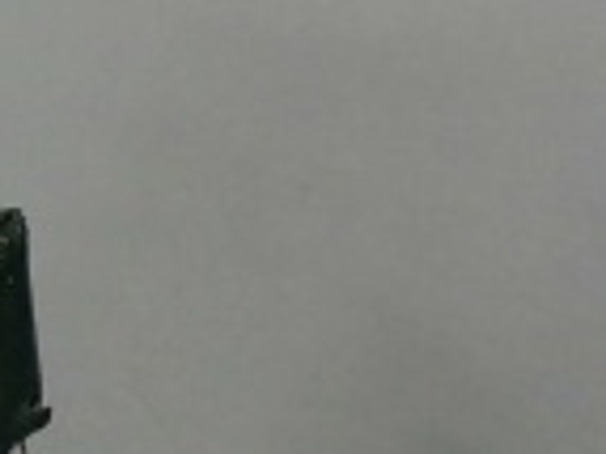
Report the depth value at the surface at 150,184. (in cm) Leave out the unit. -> 17.2
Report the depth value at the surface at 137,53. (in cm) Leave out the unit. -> 18.9
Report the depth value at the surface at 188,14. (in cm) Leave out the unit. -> 19.4
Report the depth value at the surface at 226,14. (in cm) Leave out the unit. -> 19.4
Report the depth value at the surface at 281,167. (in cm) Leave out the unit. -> 17.3
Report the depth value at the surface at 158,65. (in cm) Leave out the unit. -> 18.7
